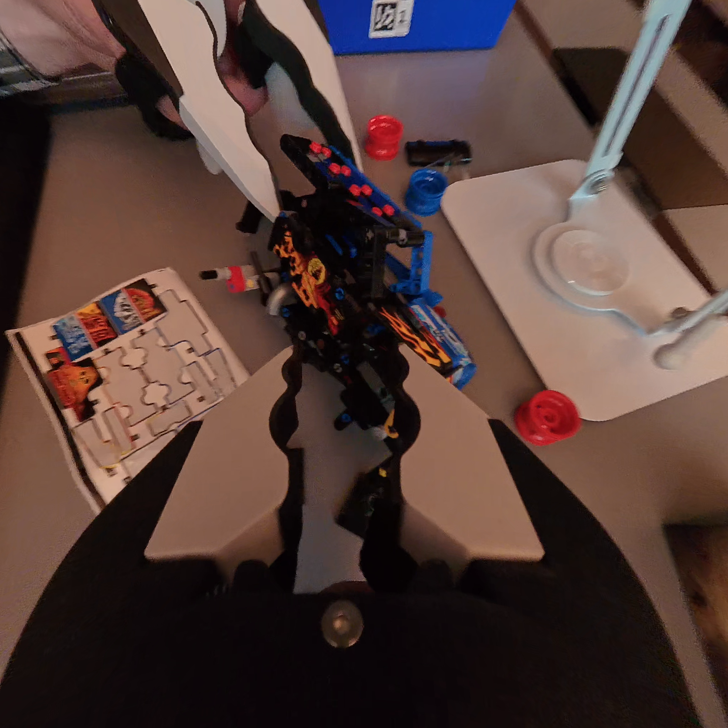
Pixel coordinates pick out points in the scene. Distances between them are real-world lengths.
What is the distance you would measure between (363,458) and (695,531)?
184 millimetres

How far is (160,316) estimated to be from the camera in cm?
23.2

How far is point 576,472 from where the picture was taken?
0.731 feet

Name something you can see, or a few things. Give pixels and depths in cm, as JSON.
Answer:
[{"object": "blue bin", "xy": [417, 8], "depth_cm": 36.8}]

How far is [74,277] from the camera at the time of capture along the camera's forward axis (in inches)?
9.36

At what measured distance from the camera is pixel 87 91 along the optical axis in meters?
0.307

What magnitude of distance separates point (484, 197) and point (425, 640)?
0.337m

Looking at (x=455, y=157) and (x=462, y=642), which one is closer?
(x=462, y=642)

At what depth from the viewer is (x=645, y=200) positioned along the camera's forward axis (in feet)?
1.136

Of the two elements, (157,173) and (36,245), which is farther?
(157,173)

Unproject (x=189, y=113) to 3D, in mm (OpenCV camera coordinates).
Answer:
(-79, -111, 158)

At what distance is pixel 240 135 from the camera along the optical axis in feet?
0.546

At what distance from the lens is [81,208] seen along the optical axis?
264 millimetres

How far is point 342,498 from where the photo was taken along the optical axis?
0.199 m

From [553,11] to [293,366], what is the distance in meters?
0.628

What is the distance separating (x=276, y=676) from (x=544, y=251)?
1.044ft

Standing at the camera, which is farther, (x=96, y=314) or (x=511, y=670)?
(x=96, y=314)

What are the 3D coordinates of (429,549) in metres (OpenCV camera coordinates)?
(0.013, 0.037, 0.068)
